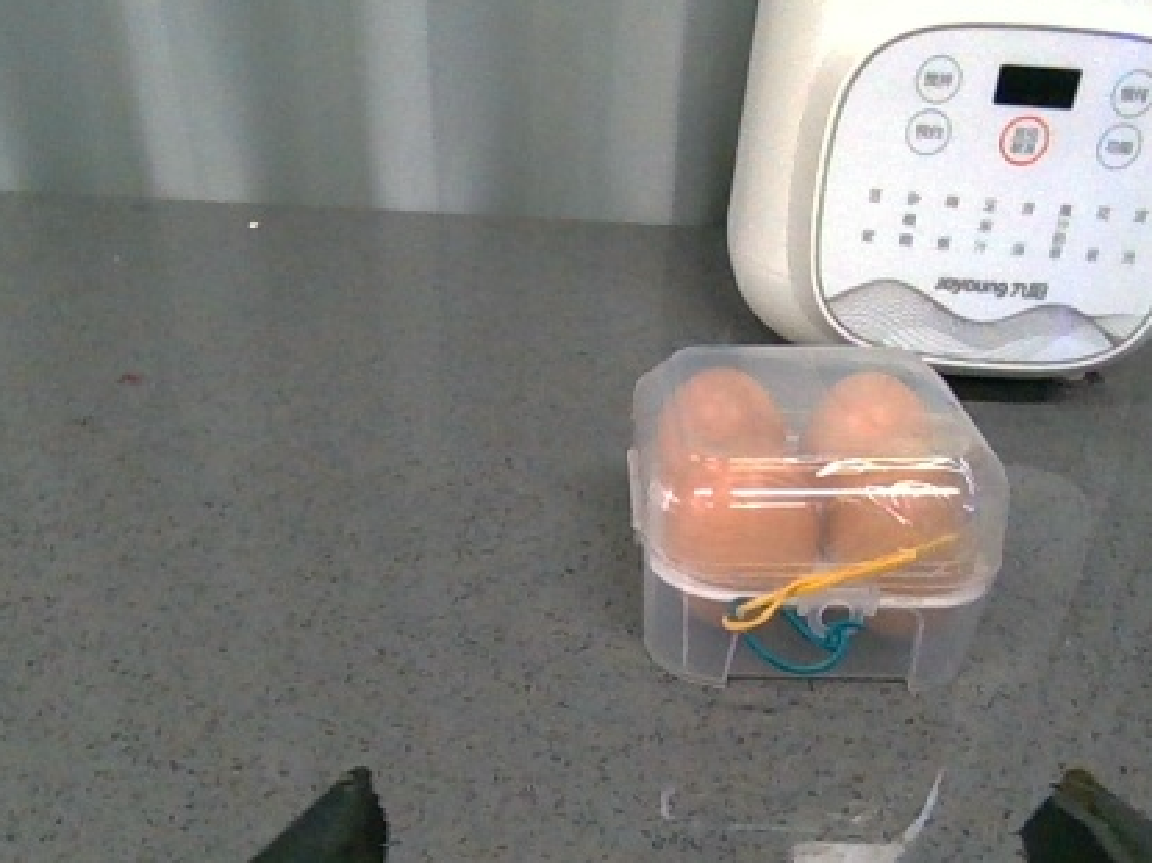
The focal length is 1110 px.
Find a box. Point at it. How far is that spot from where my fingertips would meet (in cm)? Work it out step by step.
Where the fingertips would meet: at (701, 810), depth ≈ 10.2 cm
Box: at (817, 489), depth ≈ 29.3 cm
Forward = object depth - fingertip depth = 29.3 - 10.2 = 19.1 cm
Right of the fingertips ≈ 4.7 cm
Down from the fingertips ≈ -4.4 cm
Distance = sqrt(forward^2 + right^2 + down^2) = sqrt(19.1^2 + 4.7^2 + (-4.4)^2) = 20.2 cm
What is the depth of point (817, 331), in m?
0.494
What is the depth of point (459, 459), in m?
0.428
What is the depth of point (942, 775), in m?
0.289
